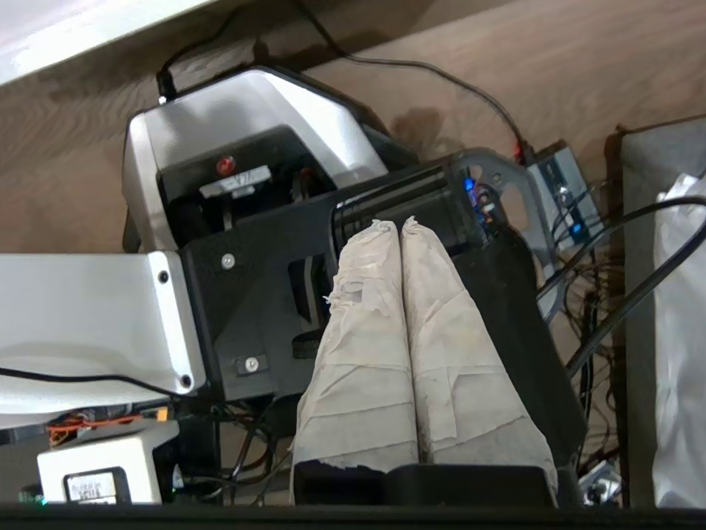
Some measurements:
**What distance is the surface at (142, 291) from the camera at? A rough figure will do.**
about 0.41 m

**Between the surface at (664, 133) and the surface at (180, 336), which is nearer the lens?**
the surface at (180, 336)

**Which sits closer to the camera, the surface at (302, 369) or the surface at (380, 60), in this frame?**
the surface at (302, 369)

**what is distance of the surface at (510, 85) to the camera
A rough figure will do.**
about 0.90 m

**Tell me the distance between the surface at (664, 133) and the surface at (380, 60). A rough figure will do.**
about 0.51 m

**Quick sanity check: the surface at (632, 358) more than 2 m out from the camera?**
no

